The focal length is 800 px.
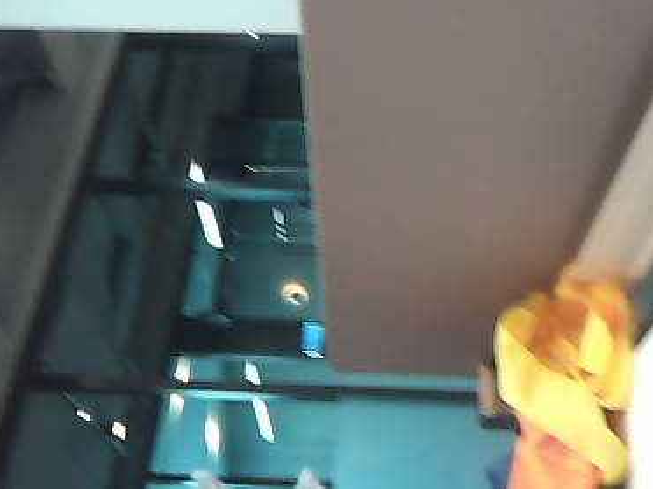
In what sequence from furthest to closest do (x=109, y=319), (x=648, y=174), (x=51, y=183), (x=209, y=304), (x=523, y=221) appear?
(x=209, y=304), (x=109, y=319), (x=51, y=183), (x=523, y=221), (x=648, y=174)

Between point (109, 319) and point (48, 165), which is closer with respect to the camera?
point (48, 165)

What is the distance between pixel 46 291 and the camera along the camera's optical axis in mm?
3664

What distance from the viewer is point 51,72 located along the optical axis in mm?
3996

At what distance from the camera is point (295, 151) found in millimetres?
5408

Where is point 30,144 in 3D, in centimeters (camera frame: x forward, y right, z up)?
(393.7, -145.8, 49.5)

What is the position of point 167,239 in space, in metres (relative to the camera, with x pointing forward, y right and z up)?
(5.475, -1.085, 0.038)

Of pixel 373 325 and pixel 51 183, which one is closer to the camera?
pixel 373 325

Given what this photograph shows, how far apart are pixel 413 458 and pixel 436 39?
9.264 ft

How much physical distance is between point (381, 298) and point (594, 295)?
272 millimetres

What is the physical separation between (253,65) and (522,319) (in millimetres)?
4888

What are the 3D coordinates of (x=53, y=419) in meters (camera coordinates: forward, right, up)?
(3.795, -1.264, -0.809)

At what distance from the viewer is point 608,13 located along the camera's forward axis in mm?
593

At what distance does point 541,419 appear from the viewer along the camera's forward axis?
876 mm

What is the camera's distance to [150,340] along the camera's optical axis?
5150mm

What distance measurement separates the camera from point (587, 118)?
0.702 metres

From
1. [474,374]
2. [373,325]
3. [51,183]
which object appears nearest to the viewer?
[373,325]

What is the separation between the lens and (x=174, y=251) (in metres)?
5.454

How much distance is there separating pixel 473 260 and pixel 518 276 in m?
0.069

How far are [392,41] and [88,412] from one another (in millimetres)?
3842

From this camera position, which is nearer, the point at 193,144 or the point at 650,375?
the point at 650,375

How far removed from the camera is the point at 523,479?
930mm

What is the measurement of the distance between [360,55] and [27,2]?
189.0cm
